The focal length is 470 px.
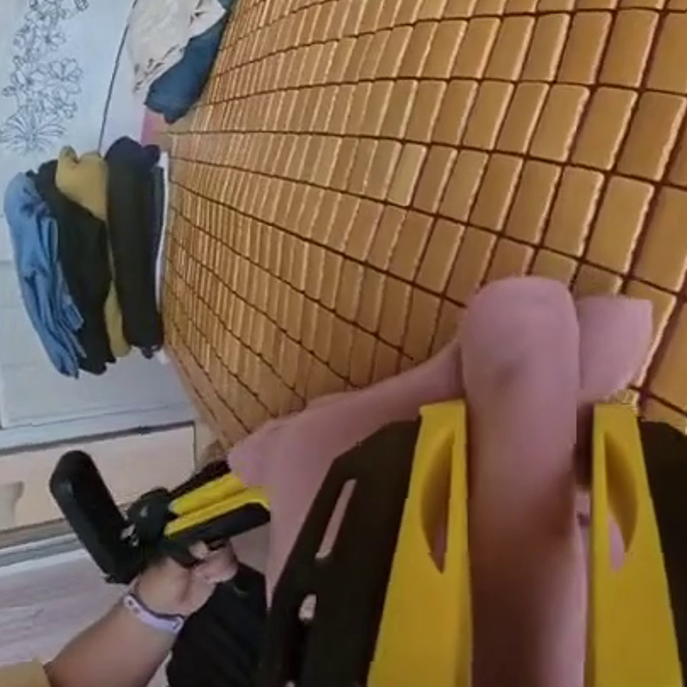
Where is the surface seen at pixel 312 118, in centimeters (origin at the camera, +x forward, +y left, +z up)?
(37.1, 3.4, 17.6)

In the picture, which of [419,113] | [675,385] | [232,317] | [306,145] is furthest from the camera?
[232,317]

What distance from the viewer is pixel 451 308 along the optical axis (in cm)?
23.6

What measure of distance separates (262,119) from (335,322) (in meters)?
0.249

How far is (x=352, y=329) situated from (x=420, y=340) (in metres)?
0.067

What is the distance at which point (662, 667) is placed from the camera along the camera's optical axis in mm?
44

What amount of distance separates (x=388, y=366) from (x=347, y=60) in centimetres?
23.3

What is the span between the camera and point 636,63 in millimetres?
153

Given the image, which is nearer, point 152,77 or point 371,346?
point 371,346

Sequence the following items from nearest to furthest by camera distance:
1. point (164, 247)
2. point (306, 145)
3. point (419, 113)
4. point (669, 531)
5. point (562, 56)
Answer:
point (669, 531) → point (562, 56) → point (419, 113) → point (306, 145) → point (164, 247)

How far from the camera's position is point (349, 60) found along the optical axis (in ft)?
1.103

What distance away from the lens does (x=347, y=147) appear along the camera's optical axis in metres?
0.323

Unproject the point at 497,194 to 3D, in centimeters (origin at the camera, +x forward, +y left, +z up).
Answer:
(21.4, -6.8, 7.2)

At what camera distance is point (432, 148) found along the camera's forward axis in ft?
0.830

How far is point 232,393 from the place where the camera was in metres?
0.511

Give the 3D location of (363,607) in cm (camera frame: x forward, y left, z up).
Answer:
(6.9, -0.1, -4.1)

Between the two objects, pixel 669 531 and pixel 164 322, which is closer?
pixel 669 531

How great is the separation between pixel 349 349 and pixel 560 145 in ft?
0.597

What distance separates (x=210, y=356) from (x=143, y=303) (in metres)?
0.303

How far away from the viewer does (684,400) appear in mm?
136

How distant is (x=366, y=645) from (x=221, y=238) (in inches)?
20.16

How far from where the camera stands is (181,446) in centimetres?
287.3

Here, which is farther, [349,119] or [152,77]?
[152,77]
